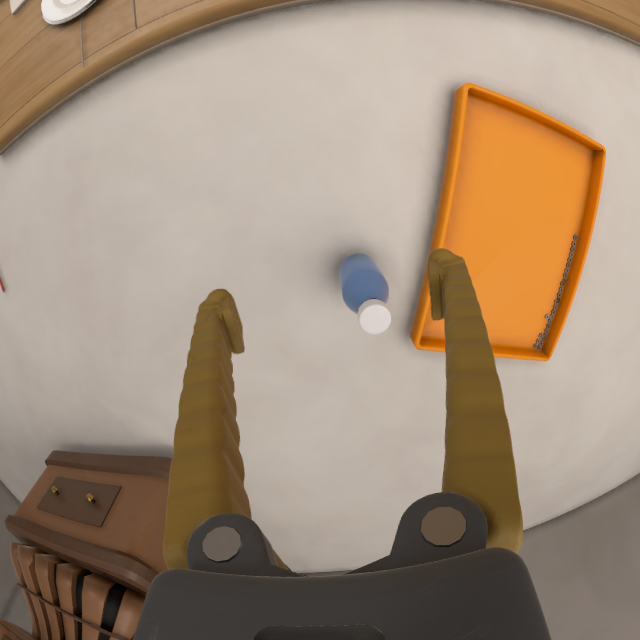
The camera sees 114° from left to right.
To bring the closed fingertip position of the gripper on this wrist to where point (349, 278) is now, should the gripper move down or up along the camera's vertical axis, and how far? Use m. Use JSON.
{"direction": "up", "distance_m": 0.031}

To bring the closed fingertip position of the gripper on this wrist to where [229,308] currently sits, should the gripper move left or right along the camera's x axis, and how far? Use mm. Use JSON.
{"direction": "left", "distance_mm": 66}

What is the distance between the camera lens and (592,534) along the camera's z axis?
2.362 feet

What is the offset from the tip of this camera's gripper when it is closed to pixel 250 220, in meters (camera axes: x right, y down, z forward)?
(-0.112, -0.129, 0.223)

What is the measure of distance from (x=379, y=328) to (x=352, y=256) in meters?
0.17

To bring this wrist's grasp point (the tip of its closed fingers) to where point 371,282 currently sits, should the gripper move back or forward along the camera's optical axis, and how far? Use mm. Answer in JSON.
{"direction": "forward", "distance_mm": 133}

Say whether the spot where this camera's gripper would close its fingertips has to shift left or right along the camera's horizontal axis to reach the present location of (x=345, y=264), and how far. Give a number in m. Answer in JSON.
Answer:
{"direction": "right", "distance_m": 0.027}

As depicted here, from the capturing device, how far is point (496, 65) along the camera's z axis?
13.23 inches

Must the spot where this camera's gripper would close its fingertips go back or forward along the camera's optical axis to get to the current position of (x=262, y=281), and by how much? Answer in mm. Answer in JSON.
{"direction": "forward", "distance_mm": 263}

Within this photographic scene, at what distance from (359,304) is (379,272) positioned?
6.9cm

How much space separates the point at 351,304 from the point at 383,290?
0.04 metres

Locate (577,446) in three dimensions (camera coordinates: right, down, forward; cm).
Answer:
(76.1, 37.4, 68.0)

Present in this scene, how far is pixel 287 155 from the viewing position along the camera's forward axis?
0.42m

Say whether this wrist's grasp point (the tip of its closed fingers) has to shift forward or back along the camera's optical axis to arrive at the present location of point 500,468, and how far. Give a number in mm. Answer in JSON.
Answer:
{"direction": "back", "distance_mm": 172}

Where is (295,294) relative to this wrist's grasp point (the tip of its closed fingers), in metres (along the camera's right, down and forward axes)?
(-0.047, -0.020, 0.271)

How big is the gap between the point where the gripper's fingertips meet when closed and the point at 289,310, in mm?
289

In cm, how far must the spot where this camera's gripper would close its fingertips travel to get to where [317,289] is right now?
26.9

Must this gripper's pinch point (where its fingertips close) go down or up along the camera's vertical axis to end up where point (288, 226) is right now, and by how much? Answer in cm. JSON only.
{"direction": "up", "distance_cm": 11.9}

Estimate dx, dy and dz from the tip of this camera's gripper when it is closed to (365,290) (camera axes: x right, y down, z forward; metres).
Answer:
(0.042, -0.013, 0.123)

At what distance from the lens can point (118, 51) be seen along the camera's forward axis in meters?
0.29
